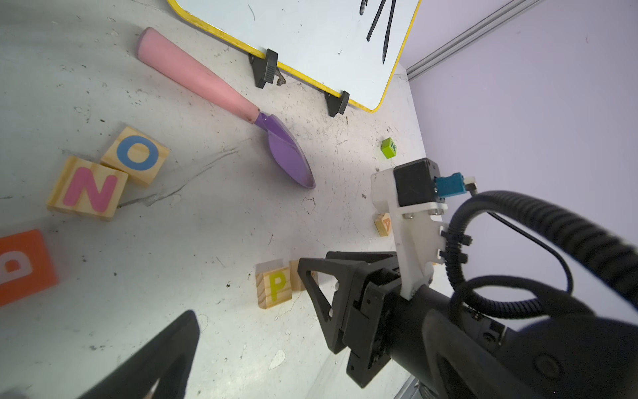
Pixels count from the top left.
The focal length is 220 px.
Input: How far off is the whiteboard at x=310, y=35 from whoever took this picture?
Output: 27.9 cm
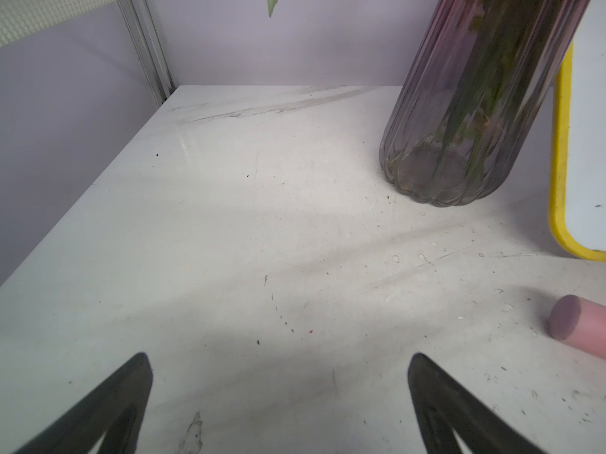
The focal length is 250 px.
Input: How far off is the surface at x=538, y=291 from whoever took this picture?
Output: 18.2 cm
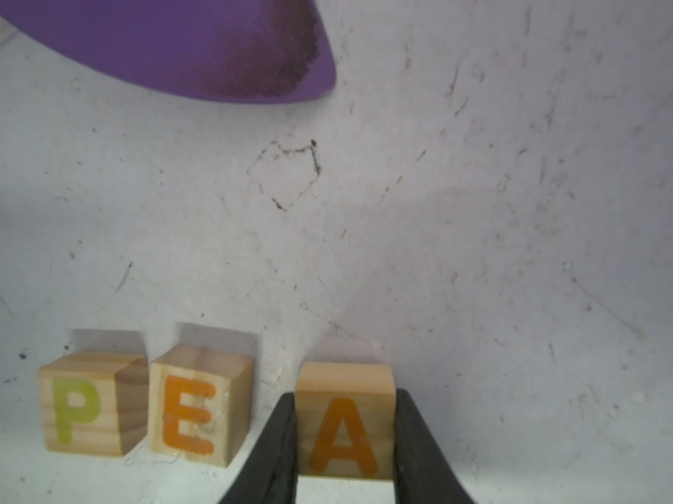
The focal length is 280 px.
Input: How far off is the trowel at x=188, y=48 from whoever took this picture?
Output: 8.0 cm
